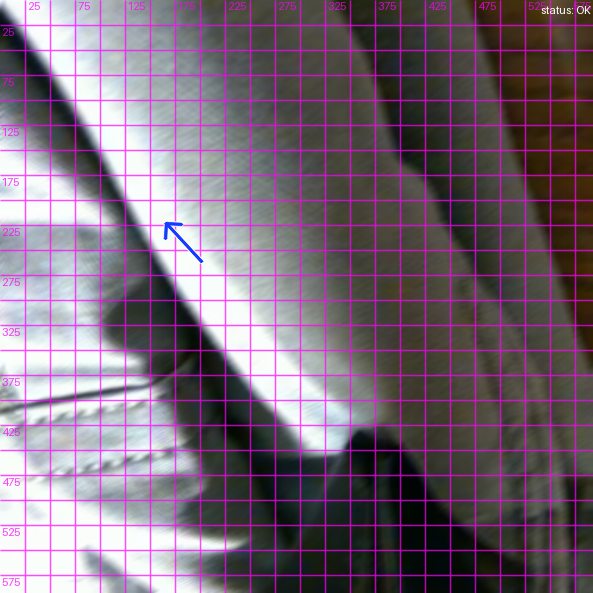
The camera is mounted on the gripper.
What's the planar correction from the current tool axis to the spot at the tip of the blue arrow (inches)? 1.2 inches left and 1.7 inches up
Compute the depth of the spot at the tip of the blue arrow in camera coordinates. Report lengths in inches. 3.3 inches
